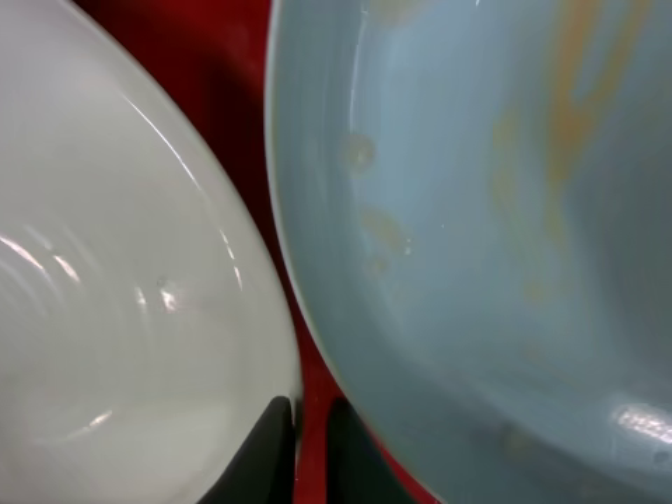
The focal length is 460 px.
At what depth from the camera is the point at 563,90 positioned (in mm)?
90

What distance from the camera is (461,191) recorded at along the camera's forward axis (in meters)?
0.10

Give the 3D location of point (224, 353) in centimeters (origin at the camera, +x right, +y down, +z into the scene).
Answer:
(-2.9, 2.6, 11.5)

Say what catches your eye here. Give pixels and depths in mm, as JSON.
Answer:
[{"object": "white plate", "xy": [48, 280], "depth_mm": 114}]

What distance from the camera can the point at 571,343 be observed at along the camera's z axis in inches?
4.25

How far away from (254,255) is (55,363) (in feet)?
0.23

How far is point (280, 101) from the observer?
87 millimetres

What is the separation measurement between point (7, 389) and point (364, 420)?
10.6 cm

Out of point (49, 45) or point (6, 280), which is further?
point (6, 280)

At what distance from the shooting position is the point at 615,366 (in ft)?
0.36

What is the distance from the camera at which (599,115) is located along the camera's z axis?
91 millimetres

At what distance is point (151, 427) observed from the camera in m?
0.13

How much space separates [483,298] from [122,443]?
4.38 inches

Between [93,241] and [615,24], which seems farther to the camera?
[93,241]

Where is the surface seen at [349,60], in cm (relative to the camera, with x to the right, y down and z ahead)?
(0.2, -3.6, 8.5)

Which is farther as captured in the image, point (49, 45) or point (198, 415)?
point (198, 415)

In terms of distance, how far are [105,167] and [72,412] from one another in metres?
0.08

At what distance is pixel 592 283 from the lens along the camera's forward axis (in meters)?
0.10
